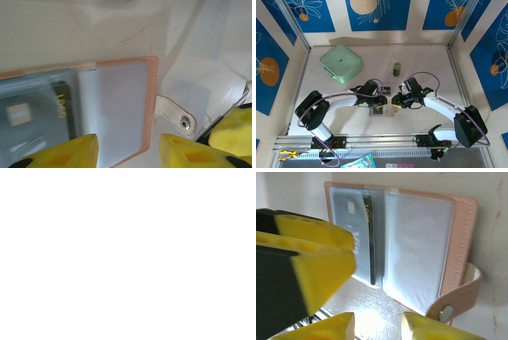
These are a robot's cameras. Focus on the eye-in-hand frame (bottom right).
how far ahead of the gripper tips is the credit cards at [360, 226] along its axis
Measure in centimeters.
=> 9.5 centimeters
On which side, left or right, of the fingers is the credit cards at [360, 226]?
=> Left
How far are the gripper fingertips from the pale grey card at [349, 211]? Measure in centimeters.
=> 11.2 centimeters
